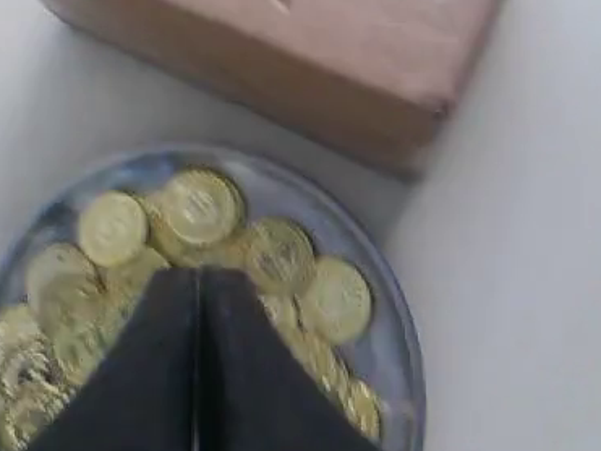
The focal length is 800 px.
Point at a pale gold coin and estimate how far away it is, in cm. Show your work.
Pixel: (114, 224)
Opposite edges: (86, 255), (138, 203)
Apparent size = sqrt((138 - 86)^2 + (255 - 203)^2) = 74 px
Physical size: about 3.4 cm
Depth = focal length * physical size / apparent size = 800 * 3.4 / 74 = 36.8 cm
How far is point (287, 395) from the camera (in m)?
0.082
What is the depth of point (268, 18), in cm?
28.7
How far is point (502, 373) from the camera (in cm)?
33.8
